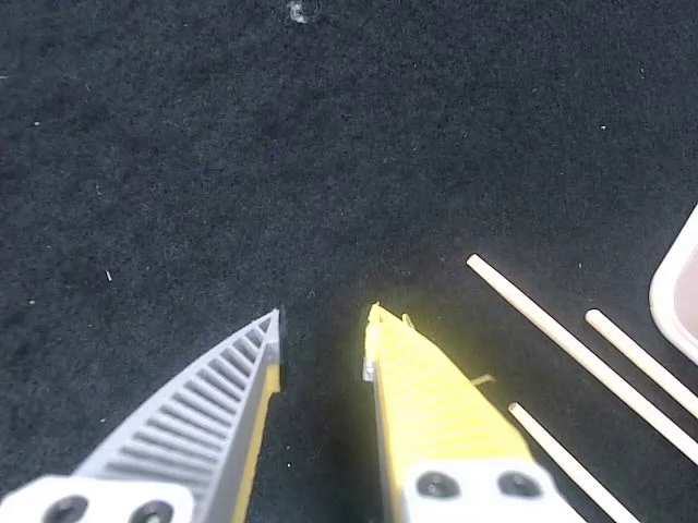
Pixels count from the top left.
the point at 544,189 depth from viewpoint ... 19 cm
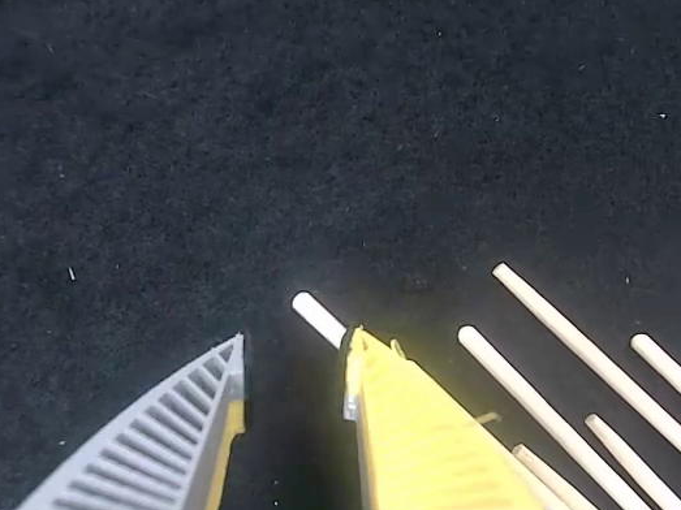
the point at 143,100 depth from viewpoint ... 17 cm
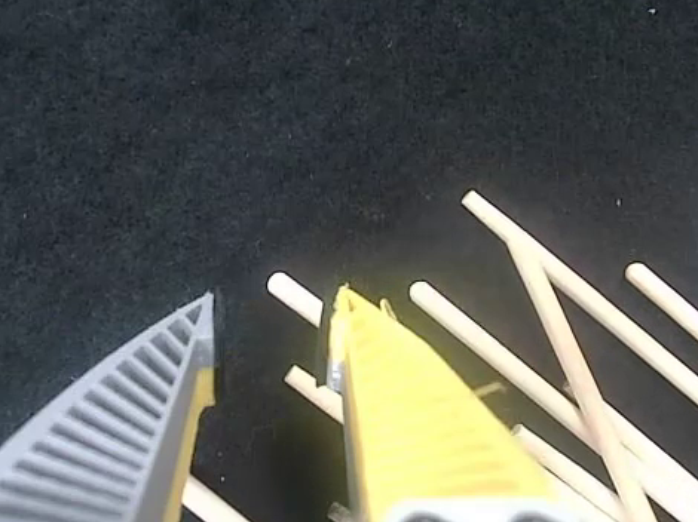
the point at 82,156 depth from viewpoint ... 16 cm
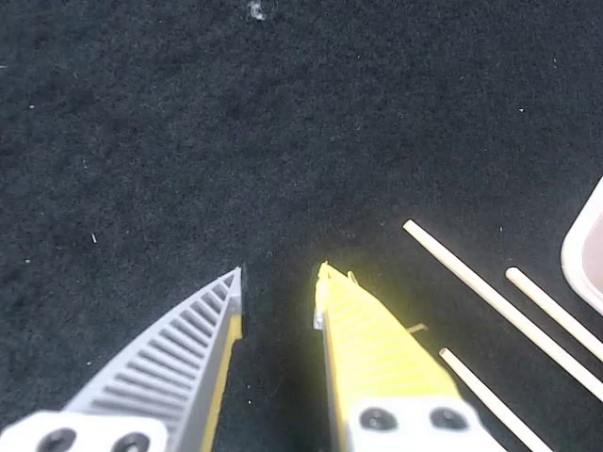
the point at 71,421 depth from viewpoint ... 7 cm
